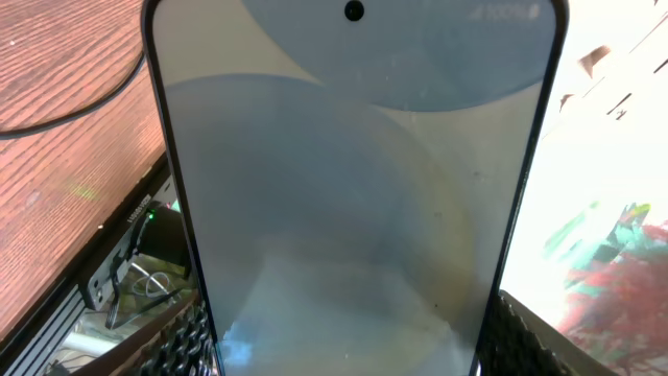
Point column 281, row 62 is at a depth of 6 cm.
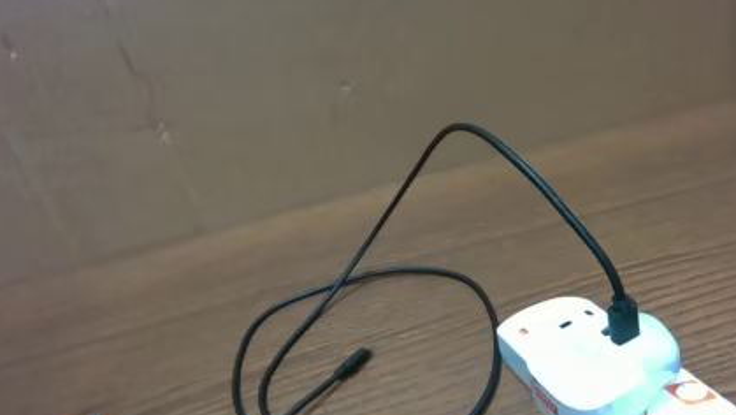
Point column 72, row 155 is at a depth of 61 cm.
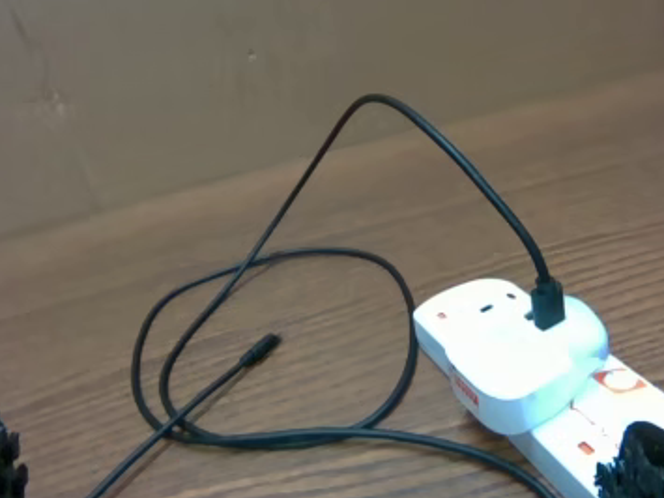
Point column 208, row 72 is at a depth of 58 cm.
